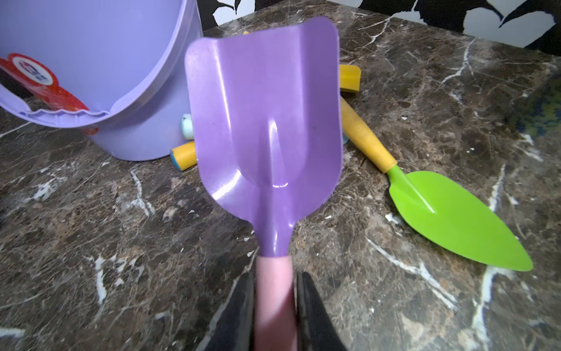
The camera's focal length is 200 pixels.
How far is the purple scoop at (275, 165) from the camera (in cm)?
8.8
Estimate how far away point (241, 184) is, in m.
0.101
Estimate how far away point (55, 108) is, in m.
0.178
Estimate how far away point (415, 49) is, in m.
0.376
